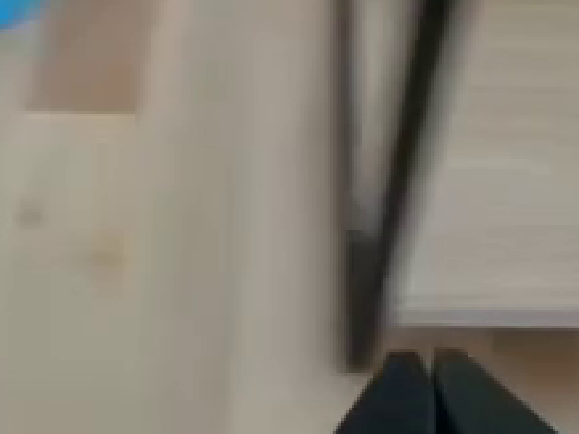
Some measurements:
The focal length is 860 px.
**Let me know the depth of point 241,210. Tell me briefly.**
I'd say 336mm.

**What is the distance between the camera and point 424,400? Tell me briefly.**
Close to 87mm.

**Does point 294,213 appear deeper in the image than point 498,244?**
Yes

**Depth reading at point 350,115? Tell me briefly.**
Approximately 341mm.

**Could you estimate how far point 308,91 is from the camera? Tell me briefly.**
That's 371mm.

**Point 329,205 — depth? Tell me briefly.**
Estimated at 337mm.

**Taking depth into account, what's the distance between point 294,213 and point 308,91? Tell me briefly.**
It comes to 63mm.

